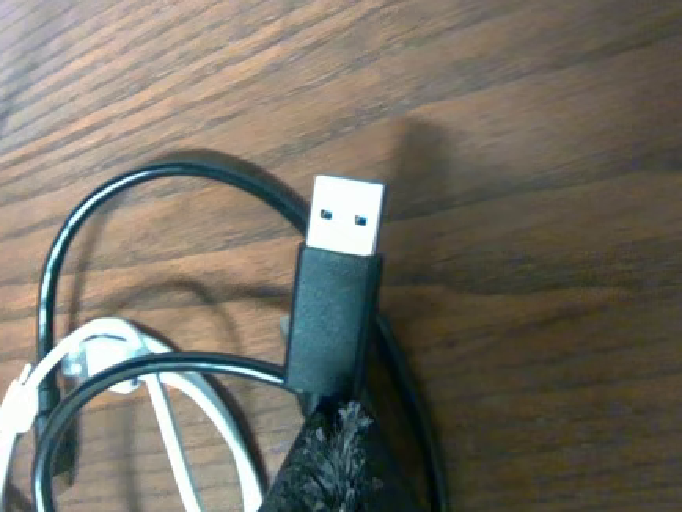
Question: How far are the tips of the gripper jaws from the USB plug located at (338, 272)?
Answer: 3.7cm

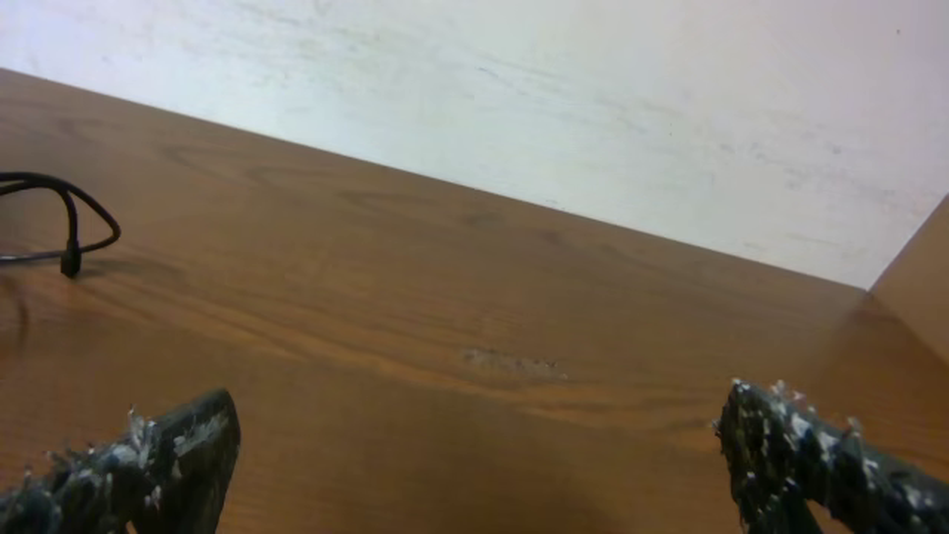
Question: How far are the tips of the gripper jaws from the black plug?
Answer: 35.7cm

